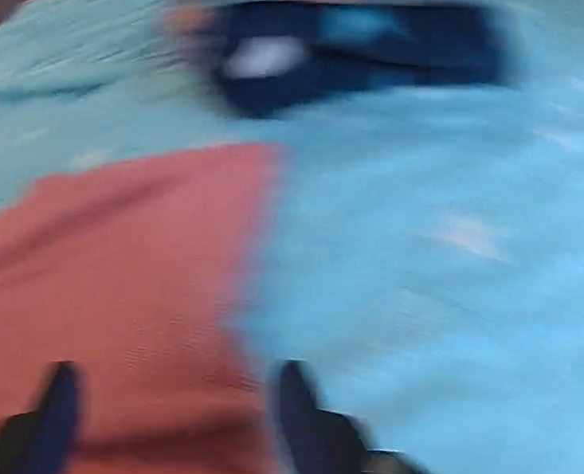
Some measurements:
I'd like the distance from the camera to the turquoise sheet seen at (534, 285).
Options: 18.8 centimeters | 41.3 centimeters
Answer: 18.8 centimeters
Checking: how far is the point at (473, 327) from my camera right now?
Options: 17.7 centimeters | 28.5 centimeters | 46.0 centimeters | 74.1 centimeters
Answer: 17.7 centimeters
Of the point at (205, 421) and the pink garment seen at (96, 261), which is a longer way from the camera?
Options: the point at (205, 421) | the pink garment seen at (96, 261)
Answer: the pink garment seen at (96, 261)
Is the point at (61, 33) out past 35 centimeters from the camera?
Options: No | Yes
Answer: Yes
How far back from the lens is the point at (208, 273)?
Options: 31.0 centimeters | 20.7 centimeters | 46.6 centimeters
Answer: 20.7 centimeters
